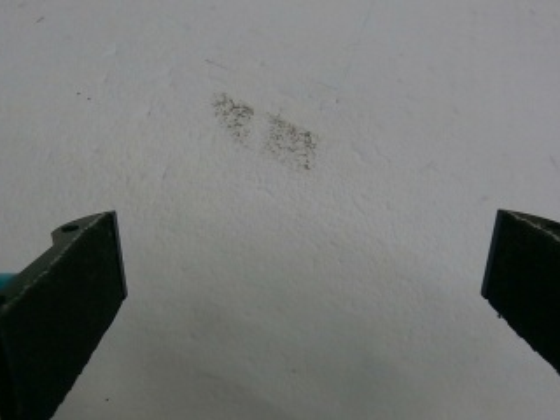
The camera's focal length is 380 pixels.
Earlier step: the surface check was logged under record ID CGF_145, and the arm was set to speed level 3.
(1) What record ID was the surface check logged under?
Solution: CGF_145
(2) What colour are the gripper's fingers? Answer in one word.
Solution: Black
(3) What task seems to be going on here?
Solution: No clear task can be seen, as the open gripper is just facing a bare surface with nothing between its fingers.
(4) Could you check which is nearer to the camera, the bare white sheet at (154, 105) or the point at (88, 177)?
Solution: the point at (88, 177)
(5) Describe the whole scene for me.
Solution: Two gripper fingers reach in from the left and right sides, held apart over a pale, slightly textured surface. Two speckled smudges sit side by side in the upper part of the view, with a few small specks and scuffs elsewhere. No separate object is lying on the surface.
